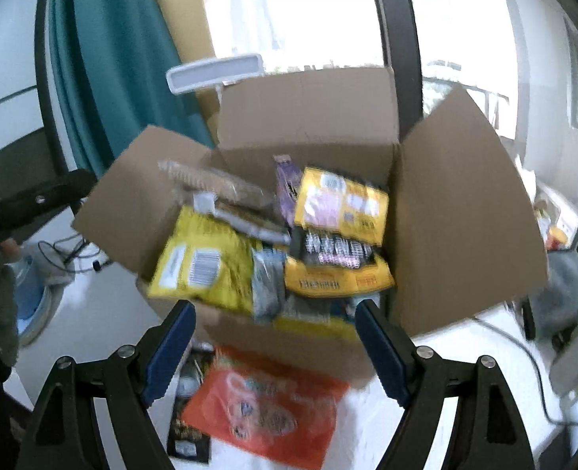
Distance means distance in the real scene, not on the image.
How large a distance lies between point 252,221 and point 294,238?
0.05m

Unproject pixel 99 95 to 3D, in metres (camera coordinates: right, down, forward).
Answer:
(-0.448, -0.338, 0.377)

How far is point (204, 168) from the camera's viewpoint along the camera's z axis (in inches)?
13.36

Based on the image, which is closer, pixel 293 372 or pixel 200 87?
pixel 293 372

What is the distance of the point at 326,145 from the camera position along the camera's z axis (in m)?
0.30

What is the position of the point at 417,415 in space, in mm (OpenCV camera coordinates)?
(35, 48, 45)

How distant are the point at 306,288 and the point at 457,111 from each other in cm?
21.8

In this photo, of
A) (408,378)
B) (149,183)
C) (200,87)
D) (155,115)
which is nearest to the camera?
(408,378)

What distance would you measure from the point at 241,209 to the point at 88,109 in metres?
0.57

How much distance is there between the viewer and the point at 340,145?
29.3 cm

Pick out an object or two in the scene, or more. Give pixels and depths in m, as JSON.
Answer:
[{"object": "yellow bag", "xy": [203, 266], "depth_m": 0.215}, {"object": "yellow-and-black bag", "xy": [338, 234], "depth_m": 0.251}, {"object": "open cardboard box", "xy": [464, 214], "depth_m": 0.129}, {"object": "black pack", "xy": [189, 432], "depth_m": 0.180}, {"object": "orange bag", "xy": [267, 408], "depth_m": 0.196}]

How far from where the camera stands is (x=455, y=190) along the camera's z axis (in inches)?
5.73

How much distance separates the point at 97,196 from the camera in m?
0.24

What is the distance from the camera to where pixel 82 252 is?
0.49 m

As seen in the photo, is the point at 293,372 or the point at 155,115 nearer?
the point at 293,372

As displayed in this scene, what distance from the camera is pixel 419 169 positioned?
20.3 cm

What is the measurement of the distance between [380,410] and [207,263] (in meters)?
0.24

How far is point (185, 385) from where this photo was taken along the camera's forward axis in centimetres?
22.4
